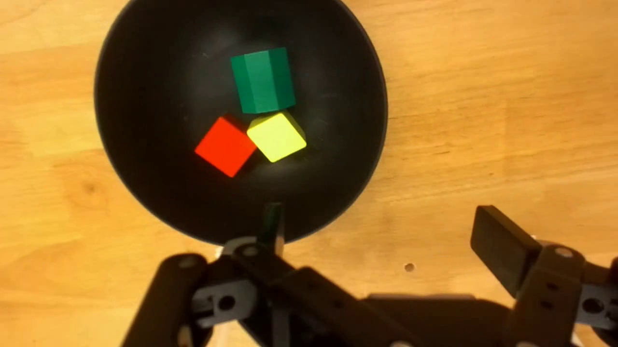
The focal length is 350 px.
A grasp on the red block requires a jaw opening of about 34 mm.
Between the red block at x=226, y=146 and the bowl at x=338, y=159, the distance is 81 mm.
